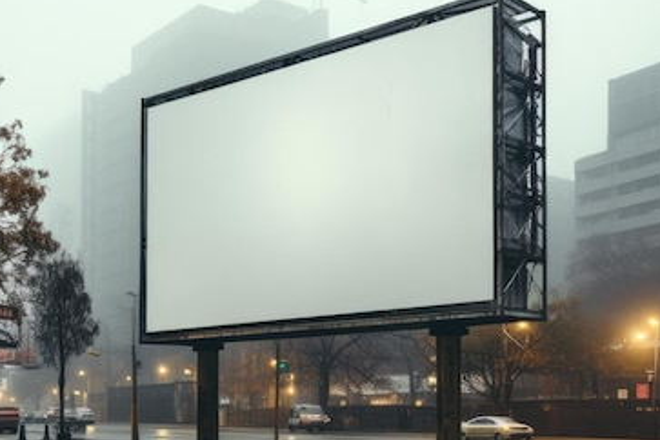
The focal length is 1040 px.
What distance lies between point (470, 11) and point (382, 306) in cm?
859

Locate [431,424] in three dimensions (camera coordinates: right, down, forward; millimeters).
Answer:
(7346, 14755, 74413)

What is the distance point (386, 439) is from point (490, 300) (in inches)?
1238

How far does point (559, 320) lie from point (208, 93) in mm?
37038

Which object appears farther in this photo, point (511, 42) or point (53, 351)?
point (53, 351)

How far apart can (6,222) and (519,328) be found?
3541cm

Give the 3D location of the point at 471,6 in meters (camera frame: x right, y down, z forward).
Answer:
(3.89, -5.86, 28.65)

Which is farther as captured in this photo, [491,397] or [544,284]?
[491,397]

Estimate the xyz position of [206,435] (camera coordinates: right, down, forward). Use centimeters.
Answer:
(-435, 758, 3631)

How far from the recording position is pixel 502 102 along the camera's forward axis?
27737 mm

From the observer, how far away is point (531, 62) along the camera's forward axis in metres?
29.3

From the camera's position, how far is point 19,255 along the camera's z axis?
40.3m

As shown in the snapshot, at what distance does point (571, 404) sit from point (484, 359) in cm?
633

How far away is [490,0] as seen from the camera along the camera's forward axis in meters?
28.3

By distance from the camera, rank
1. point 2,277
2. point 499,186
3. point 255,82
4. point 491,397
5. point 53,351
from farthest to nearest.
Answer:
point 491,397
point 53,351
point 2,277
point 255,82
point 499,186

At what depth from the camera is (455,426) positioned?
29.1 meters

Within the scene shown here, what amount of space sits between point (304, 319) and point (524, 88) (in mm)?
9668

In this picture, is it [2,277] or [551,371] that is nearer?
[2,277]

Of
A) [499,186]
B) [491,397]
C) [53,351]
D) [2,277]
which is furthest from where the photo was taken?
[491,397]

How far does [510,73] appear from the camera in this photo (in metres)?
28.3

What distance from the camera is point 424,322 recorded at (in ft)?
94.0

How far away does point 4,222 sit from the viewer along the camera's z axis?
40.4 metres

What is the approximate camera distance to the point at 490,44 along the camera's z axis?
92.3 feet
